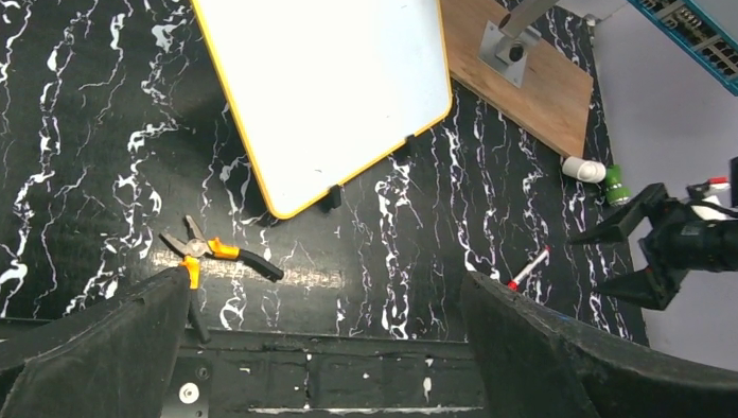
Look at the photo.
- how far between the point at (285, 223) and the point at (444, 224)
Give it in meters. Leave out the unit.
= 0.247
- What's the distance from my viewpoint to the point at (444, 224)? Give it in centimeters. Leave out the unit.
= 68.7
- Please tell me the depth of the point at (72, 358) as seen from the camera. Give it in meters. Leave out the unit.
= 0.077
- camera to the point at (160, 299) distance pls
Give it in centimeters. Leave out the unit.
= 11.7
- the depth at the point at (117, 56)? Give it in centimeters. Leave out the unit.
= 52.1
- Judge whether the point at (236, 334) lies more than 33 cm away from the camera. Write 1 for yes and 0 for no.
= 1
